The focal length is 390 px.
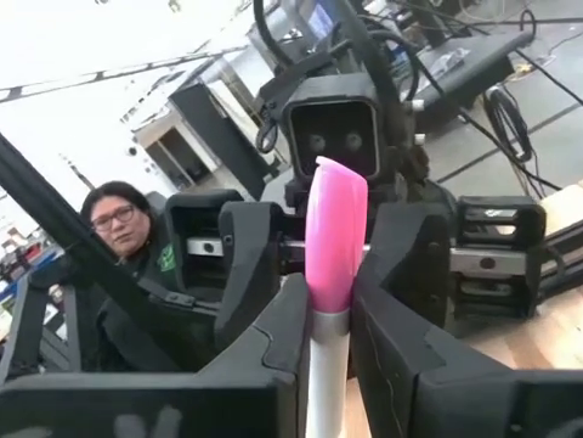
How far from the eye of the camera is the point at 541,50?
3420 millimetres

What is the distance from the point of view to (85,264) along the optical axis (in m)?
0.471

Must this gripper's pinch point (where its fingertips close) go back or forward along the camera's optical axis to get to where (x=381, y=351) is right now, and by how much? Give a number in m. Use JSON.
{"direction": "back", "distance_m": 0.033}

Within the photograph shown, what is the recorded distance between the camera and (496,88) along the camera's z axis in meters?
1.193

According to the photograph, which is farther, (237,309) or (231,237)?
(231,237)

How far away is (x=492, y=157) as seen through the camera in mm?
2604

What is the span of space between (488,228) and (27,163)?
1.572 feet

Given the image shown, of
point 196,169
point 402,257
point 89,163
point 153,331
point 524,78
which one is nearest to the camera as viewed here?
point 402,257

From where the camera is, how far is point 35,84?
3.249m

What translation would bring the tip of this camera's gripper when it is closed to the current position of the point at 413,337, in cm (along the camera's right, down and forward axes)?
(1.2, 0.2, -3.9)

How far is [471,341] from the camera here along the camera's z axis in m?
0.438

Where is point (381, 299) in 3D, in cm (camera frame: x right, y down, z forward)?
(2.0, 1.8, 8.9)

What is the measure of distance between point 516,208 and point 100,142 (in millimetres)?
4013

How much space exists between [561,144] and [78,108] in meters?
3.762

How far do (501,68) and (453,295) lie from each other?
773 millimetres

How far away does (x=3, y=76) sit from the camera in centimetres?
317.3

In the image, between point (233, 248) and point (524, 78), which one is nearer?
point (233, 248)

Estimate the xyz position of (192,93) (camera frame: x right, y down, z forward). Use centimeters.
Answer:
(-97.2, -123.5, 387.4)

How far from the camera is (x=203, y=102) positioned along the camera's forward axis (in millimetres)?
3925

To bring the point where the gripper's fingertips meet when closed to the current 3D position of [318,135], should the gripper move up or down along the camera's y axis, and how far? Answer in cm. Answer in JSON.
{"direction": "up", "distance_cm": 6.1}

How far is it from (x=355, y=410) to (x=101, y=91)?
155.62 inches

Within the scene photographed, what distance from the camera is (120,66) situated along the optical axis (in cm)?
371.5

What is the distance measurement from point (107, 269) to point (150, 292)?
5.8 centimetres

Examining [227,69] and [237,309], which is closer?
[237,309]

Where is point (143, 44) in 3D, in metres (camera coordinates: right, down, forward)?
(-1.448, -1.711, 3.855)

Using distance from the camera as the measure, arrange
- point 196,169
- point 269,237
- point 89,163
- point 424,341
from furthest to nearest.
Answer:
point 196,169 > point 89,163 > point 269,237 > point 424,341

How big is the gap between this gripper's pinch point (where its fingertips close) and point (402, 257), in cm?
6.0
